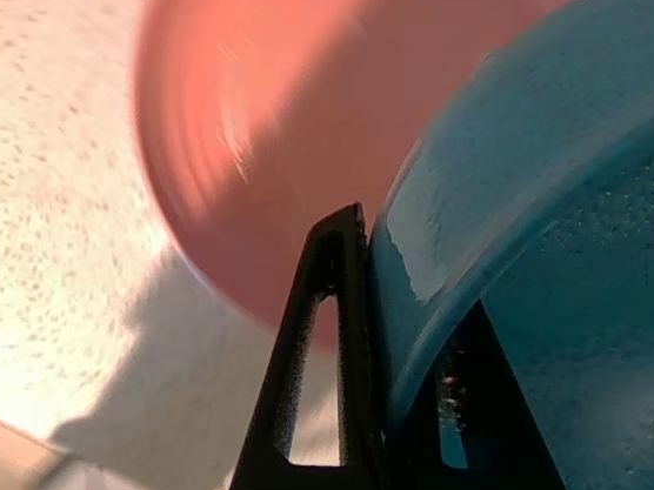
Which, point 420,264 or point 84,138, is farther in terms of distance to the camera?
point 84,138

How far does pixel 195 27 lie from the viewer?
295mm

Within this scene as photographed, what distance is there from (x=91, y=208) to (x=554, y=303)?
22.9 centimetres

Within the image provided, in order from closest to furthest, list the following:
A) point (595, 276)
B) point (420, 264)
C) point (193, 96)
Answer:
point (420, 264), point (595, 276), point (193, 96)

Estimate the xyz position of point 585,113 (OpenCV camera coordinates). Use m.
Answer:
(0.031, -0.016, 0.094)

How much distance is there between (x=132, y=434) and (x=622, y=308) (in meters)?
0.272

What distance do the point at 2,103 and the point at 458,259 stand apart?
0.925ft

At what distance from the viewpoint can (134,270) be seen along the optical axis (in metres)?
0.345

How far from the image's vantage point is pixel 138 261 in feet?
1.128

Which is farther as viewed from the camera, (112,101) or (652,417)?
(112,101)

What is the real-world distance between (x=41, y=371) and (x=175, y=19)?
18.4 centimetres

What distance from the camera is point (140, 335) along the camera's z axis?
1.169 feet

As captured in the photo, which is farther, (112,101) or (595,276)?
(112,101)

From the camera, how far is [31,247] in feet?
1.129

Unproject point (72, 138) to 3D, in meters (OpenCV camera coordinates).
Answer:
(-0.109, -0.046, 0.326)

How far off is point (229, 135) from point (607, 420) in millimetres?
188

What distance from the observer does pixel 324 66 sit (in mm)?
309

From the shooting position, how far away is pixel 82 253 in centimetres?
34.4

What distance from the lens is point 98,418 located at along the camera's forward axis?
1.223 feet

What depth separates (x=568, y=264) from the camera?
0.543 feet

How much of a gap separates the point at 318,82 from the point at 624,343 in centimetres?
17.6

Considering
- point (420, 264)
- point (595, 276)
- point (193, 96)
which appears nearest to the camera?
point (420, 264)

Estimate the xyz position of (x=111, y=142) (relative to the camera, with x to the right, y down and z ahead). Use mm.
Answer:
(-93, -44, 326)
